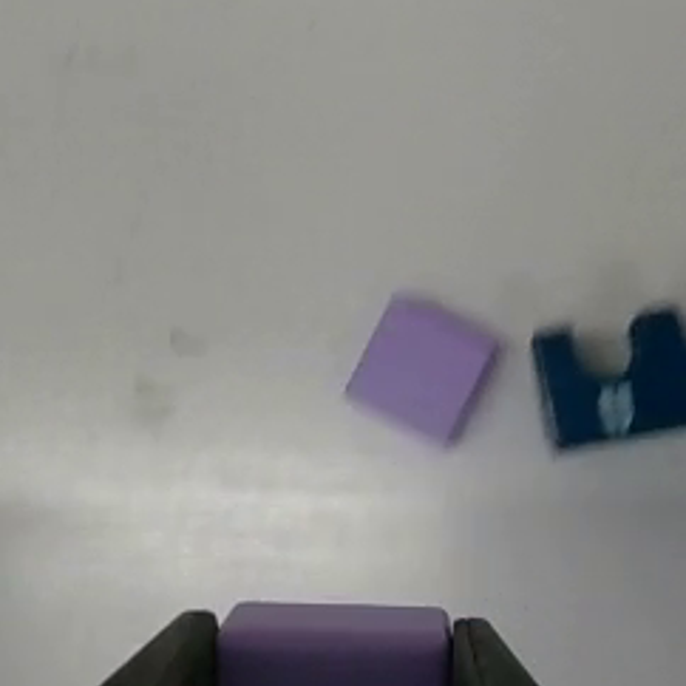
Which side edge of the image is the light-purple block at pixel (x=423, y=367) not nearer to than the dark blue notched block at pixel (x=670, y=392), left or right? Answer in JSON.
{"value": "right"}
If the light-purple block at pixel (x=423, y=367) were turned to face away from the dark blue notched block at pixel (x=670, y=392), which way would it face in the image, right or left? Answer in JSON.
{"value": "left"}
